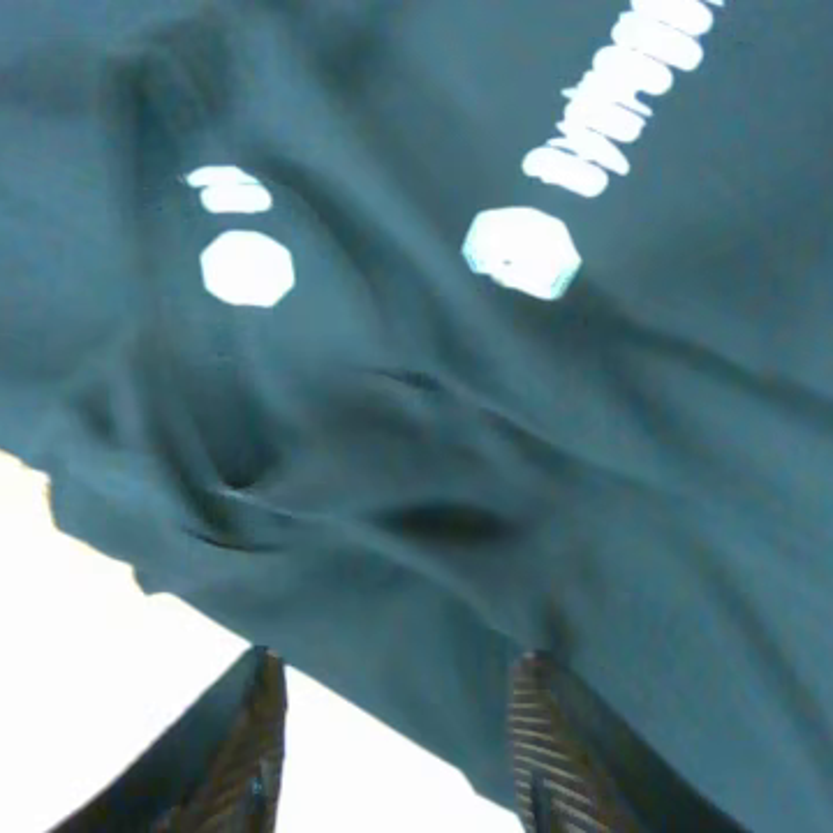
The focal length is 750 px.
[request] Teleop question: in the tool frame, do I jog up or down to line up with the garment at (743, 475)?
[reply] down
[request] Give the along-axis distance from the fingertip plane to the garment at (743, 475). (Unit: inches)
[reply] 4.0 inches
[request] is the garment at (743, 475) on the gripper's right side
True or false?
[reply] true
